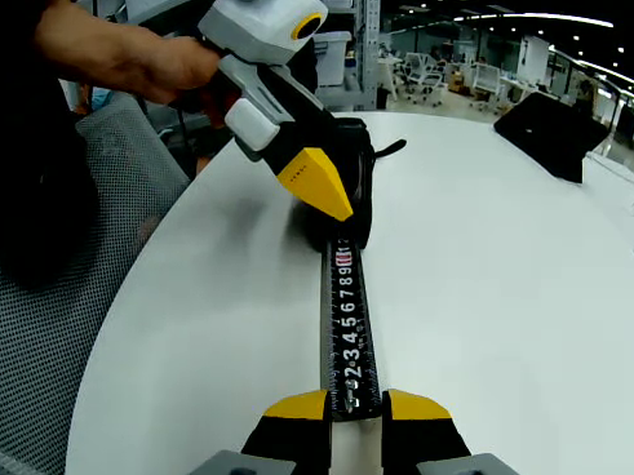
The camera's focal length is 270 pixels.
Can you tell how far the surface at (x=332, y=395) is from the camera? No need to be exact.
I'd estimate 11 cm.
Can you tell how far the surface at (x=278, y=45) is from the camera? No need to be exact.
I'd estimate 15 cm.
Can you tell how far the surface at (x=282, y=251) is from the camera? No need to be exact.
I'd estimate 21 cm.
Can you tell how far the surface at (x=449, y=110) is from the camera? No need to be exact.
I'd estimate 321 cm.
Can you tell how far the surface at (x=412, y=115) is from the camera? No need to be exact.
I'd estimate 51 cm.
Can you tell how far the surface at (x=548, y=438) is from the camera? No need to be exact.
I'd estimate 8 cm.
